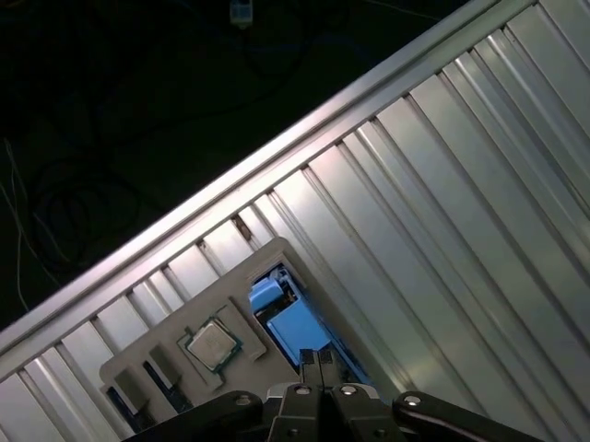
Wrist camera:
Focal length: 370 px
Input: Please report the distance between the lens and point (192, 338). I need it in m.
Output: 0.314m
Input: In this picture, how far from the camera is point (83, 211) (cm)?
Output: 112.5cm
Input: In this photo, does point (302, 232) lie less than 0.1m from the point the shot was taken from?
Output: no
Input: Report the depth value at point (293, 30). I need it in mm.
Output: 1153mm
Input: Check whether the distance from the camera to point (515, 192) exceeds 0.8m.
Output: no
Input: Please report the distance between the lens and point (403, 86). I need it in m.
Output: 0.344m
